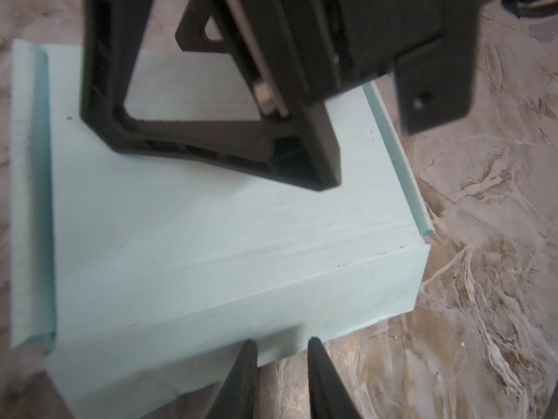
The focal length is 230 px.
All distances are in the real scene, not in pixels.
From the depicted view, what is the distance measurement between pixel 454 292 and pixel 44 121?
0.227m

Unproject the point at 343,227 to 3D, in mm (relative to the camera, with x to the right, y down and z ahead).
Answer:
(27, 7, 99)

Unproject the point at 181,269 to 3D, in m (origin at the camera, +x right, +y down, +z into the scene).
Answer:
(-0.032, 0.019, 0.078)

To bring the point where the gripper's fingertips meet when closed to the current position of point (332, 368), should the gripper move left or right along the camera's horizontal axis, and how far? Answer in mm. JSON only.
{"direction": "right", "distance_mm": 17}

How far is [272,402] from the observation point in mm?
107

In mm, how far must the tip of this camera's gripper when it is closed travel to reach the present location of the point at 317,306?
24

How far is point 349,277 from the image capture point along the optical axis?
0.317 ft

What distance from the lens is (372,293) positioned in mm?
107

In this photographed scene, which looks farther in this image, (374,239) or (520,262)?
(520,262)

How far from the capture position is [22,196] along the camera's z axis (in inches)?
2.91

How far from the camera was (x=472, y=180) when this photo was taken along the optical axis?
19.6cm

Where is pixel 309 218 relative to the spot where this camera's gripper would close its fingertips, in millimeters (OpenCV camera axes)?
(12, -51, 4)

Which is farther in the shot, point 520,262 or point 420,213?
point 520,262

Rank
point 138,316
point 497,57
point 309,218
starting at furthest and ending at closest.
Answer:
point 497,57, point 309,218, point 138,316

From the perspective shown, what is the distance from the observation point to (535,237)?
0.195 meters

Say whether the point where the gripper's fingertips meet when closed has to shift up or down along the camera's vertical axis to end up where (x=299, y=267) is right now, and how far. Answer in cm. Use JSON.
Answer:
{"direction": "up", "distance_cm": 3.4}

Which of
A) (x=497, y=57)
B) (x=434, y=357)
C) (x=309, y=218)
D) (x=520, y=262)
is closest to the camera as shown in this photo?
(x=309, y=218)

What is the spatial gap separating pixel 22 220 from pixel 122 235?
0.088ft

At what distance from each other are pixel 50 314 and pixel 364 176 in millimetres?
122

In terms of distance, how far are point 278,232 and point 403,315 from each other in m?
0.104

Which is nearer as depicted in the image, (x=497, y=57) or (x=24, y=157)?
(x=24, y=157)

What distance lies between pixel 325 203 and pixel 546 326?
0.207m

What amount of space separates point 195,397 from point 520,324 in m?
0.217

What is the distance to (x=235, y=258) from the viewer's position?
0.083 metres

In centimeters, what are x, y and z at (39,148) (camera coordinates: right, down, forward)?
(-8.1, -1.9, 8.1)

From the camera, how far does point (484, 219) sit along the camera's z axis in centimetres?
18.5

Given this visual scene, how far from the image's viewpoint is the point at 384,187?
0.111 meters
